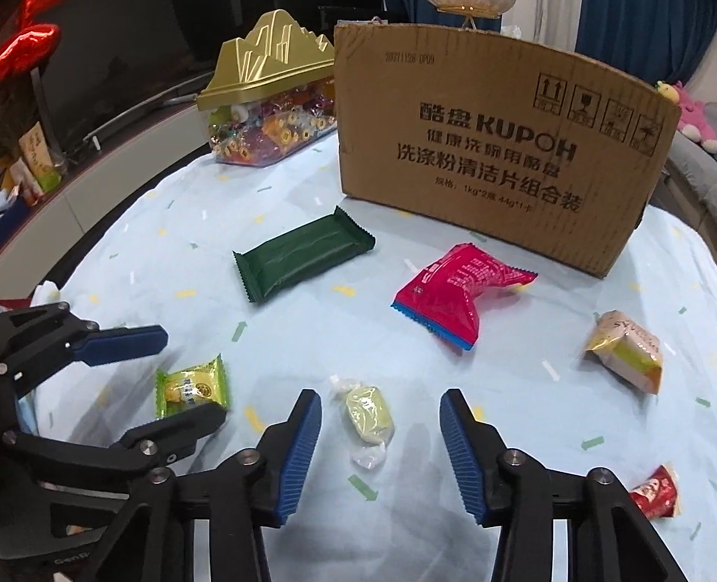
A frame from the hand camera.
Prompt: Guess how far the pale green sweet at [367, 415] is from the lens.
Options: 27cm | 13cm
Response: 13cm

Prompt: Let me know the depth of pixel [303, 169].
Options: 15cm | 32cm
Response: 32cm

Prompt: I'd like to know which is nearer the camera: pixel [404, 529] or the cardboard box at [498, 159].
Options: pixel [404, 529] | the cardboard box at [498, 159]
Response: pixel [404, 529]

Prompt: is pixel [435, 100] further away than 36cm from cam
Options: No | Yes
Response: No

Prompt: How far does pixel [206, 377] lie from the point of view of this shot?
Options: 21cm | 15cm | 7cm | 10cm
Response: 15cm

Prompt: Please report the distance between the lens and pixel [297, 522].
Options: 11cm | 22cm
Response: 11cm

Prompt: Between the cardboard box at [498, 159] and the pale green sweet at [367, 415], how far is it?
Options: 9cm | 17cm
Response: 17cm

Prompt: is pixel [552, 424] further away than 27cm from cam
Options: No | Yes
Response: No

